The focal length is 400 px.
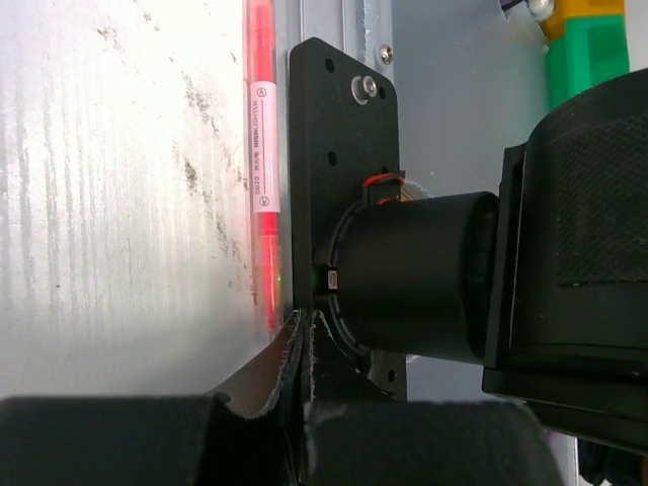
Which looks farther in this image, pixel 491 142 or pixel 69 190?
pixel 491 142

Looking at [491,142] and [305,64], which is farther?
[491,142]

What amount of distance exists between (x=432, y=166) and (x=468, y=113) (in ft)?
0.271

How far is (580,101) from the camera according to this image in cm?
9.5

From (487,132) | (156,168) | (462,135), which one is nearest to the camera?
(156,168)

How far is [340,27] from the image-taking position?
7.33 inches

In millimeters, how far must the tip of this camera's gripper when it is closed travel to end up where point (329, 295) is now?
10

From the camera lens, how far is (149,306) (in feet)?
0.385

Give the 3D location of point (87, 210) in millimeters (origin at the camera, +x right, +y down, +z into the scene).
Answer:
(-65, -10, 105)

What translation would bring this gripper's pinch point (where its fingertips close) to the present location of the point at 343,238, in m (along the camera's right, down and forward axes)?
(0.013, -0.027, 0.006)

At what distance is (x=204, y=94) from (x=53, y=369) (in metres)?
0.094

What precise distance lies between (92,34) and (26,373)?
3.56 inches

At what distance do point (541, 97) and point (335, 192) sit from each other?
44.4cm

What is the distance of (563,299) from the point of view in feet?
0.275

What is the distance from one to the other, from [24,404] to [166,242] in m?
0.094

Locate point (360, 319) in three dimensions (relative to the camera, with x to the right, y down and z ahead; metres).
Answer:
(0.011, 0.027, 0.148)

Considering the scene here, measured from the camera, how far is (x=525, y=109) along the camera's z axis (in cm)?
43.0

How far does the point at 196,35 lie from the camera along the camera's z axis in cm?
13.3

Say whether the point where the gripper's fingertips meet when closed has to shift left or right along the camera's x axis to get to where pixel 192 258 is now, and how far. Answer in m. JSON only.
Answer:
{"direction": "left", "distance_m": 0.037}

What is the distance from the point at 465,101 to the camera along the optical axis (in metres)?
0.301

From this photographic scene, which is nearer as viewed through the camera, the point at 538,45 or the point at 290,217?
the point at 290,217

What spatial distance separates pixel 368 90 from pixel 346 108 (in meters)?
0.015

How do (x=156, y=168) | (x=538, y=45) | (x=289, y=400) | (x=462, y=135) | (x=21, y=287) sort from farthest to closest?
1. (x=538, y=45)
2. (x=462, y=135)
3. (x=156, y=168)
4. (x=21, y=287)
5. (x=289, y=400)

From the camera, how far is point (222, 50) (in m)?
0.140

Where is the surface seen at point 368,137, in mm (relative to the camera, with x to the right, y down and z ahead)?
(17, -51, 183)

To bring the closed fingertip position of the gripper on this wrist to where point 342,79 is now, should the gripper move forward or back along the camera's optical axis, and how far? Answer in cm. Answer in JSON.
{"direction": "forward", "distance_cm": 2.4}

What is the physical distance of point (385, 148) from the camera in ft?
0.632
